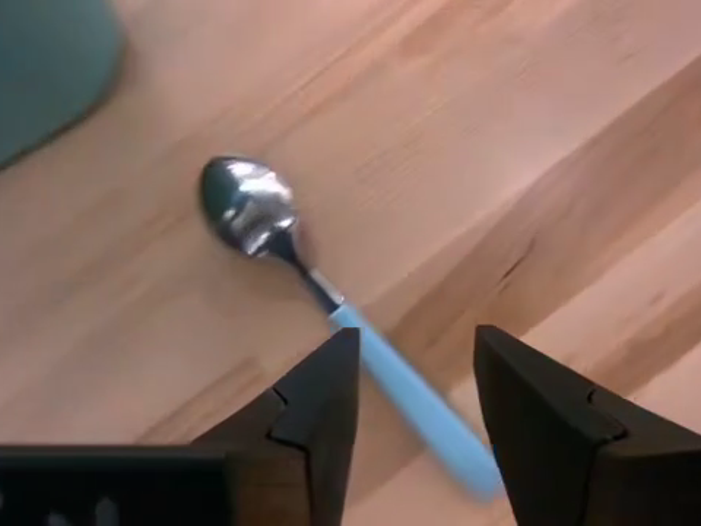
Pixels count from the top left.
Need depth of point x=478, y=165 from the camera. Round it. Around 7 inches.
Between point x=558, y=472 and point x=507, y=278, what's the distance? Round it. Close to 5 inches.
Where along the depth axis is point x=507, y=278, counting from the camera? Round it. The depth is 7 inches.
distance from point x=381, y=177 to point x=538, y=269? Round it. That's roughly 3 inches.
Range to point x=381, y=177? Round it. Looks like 7 inches.
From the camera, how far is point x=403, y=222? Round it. The depth is 7 inches.
